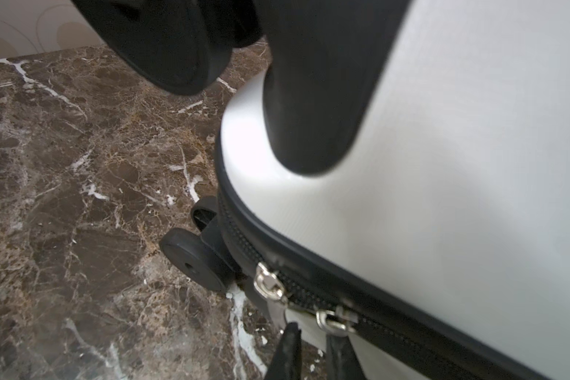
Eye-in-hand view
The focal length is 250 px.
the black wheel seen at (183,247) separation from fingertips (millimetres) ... 117
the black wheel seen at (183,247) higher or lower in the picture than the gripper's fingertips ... higher
